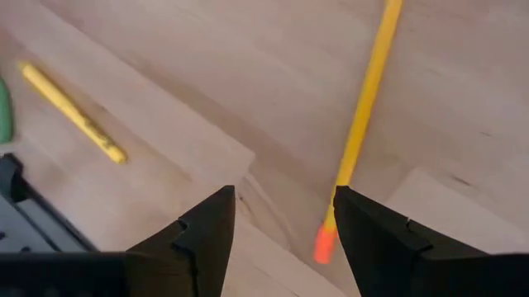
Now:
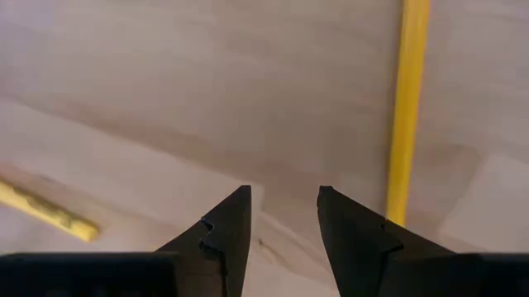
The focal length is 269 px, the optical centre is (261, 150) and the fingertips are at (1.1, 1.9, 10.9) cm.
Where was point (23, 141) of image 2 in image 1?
[98, 76]
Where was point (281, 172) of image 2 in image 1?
[270, 145]
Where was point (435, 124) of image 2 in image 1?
[382, 136]
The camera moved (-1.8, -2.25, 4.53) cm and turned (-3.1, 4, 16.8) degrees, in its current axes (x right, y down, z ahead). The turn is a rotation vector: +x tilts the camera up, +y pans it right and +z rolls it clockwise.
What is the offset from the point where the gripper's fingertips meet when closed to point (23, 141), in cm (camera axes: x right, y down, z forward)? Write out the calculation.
In image 1: (98, 76)
Lens distortion: small
Without the rotation = (98, 76) rotated by (3.1, -4, -16.8) degrees = (51, 113)
Shift in x = 51 − 23 = 28 px
Pixels from centre = 51 − 261 = -210 px
Depth = (focal length × move right − pixels from centre × move ahead) / shift = (269 × (-1.8) − (-210) × 4.53) / 28 = (-484.2 − (-951.3)) / 28 = 467.1 / 28 = 16.7 cm
Right of the camera ≈ -15.0 cm
Down from the camera ≈ -0.6 cm
From the fingertips = (right, down, depth) − fingertips = (-15.0, -0.6, 16.7) − (1.1, 1.9, 10.9) = (-16.1, -2.5, 5.8) cm
Between the fingers? no
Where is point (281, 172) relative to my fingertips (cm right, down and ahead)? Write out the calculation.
In image 1: (270, 145)
Lens distortion: small
Without the rotation = (270, 145) rotated by (3.1, -4, -16.8) degrees = (248, 131)
Shift in y = 131 − 172 = -41 px
Pixels from centre = 131 − 150 = -19 px
Depth = (focal length × move down − pixels from centre × move ahead) / shift = (269 × (-2.25) − (-19) × 4.53) / (-41) = (-605.25 − (-86.07)) / (-41) = -519.18 / (-41) = 12.7 cm
Right of the camera = (x − centre x) × depth / focal length = (281 − 261) × 12.7 / 269 = 0.9 cm
Down from the camera = (y − centre y) × depth / focal length = (172 − 150) × 12.7 / 269 = 1.0 cm
From the fingertips = (right, down, depth) − fingertips = (0.9, 1.0, 12.7) − (1.1, 1.9, 10.9) = (-0.2, -0.9, 1.8) cm
Between the fingers? no
